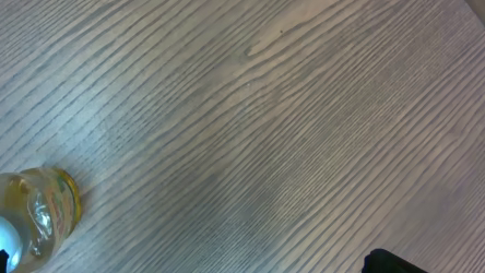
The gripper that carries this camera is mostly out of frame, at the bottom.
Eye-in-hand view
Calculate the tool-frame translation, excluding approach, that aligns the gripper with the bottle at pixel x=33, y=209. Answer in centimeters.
left by 9.8, down by 5.8

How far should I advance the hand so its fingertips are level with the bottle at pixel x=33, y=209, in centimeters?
10.3

